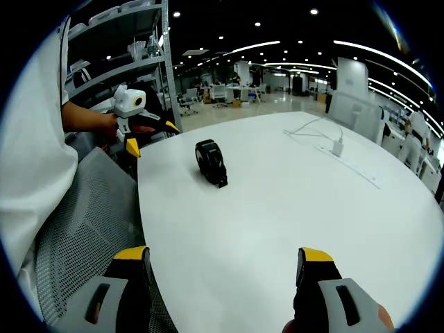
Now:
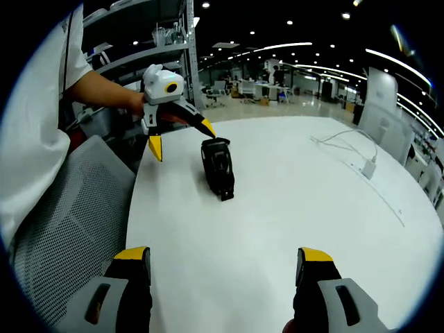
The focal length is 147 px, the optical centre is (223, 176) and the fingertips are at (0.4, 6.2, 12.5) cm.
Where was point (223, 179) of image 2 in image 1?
[216, 171]
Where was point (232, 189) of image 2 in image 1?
[225, 177]
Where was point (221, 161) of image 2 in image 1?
[215, 156]
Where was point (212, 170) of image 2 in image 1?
[208, 164]
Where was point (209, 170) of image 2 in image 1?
[204, 165]
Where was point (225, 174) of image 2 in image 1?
[218, 167]
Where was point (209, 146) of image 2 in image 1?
[204, 146]
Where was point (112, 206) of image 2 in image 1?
[121, 212]
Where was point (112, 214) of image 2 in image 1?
[121, 218]
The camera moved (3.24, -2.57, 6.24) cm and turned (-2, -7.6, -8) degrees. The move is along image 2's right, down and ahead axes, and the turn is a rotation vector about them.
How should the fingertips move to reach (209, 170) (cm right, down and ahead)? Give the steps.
In image 1: (204, 165)
Lens distortion: small
Without the rotation = (204, 165) rotated by (2, 7.6, 8) degrees = (226, 159)
Disparity in x = 226 - 209 = 17 px
Pixels from centre = 226 - 223 = 3 px
Depth = (focal length × move right - pixels from centre × move ahead) / disparity = (147 × 3.24 - 3 × 6.24) / 17 = (476.28 - 18.72) / 17 = 457.56 / 17 = 26.9 cm
Right of the camera = (x - centre x) × depth / focal length = (209 - 223) × 26.9 / 147 = -2.6 cm
Down from the camera = (y - centre y) × depth / focal length = (170 - 176) × 26.9 / 147 = -1.1 cm
From the fingertips = (right, down, depth) - fingertips = (-2.6, -1.1, 26.9) - (0.4, 6.2, 12.5) = (-3.0, -7.3, 14.4) cm
Would the fingertips close on that exact spot? no
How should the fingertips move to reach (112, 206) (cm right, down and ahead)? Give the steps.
In image 1: (121, 212)
Lens distortion: too large to triangulate
Depth by eye ≈ 24.1 cm
Right of the camera ≈ -23.3 cm
Down from the camera ≈ 6.3 cm
From the fingertips = (right, down, depth) - fingertips = (-23.3, 6.3, 24.1) - (0.4, 6.2, 12.5) = (-23.7, 0.1, 11.6) cm
Would the fingertips close on that exact spot? no
